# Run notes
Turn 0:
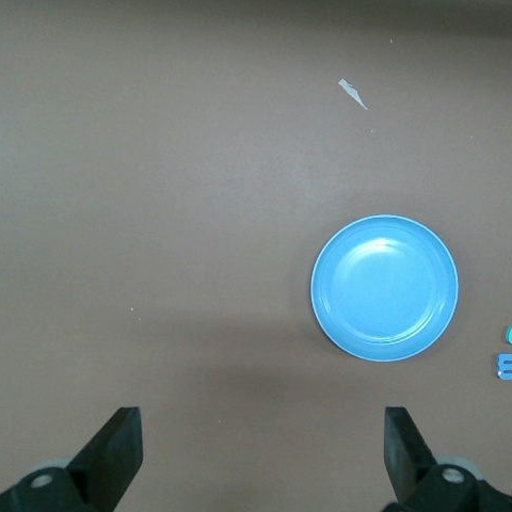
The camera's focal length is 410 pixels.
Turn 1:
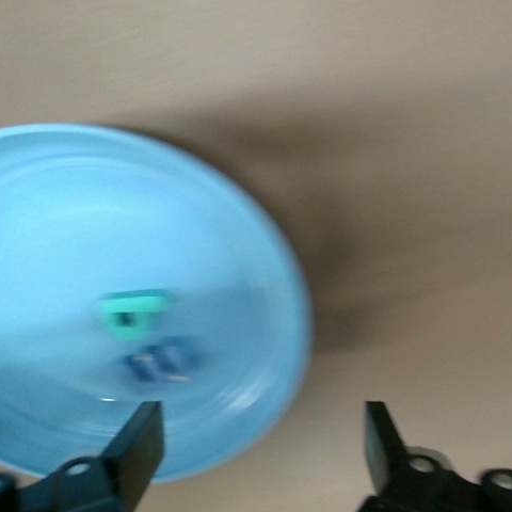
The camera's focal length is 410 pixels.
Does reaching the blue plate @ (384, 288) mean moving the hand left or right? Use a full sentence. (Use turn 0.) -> Relative to the gripper, the blue plate @ (384, 288) is on the right.
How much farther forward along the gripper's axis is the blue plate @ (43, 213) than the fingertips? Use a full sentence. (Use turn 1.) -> Ignoring sideways offset, the blue plate @ (43, 213) is ahead of the fingertips along the gripper's pointing direction by 2.8 centimeters.
